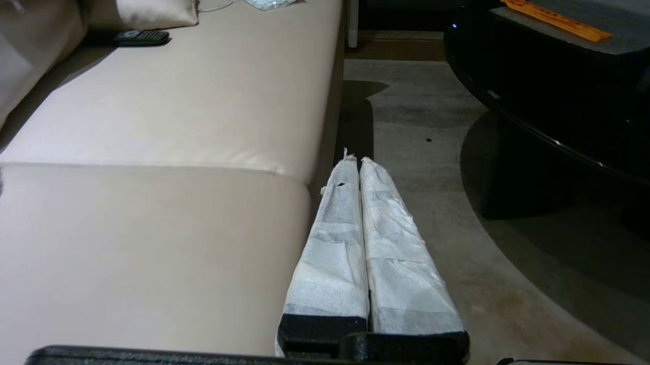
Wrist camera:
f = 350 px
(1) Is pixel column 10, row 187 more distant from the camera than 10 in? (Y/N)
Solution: Y
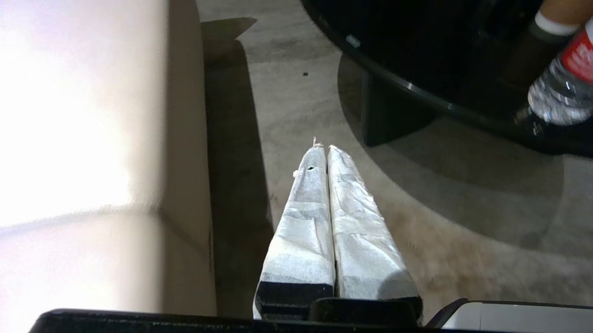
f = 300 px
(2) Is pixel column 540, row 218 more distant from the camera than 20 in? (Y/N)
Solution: Y
